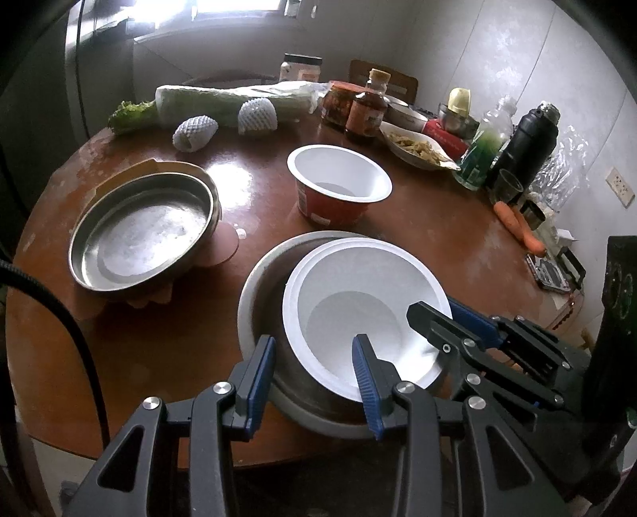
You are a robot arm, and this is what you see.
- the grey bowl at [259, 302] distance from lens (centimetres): 15
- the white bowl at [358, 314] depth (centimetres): 18
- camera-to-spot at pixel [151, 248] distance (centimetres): 16
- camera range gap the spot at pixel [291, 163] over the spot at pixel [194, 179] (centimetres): 3
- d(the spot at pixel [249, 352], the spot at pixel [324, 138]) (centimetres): 39
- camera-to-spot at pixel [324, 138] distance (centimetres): 39
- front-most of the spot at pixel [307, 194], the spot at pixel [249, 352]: spot at pixel [249, 352]
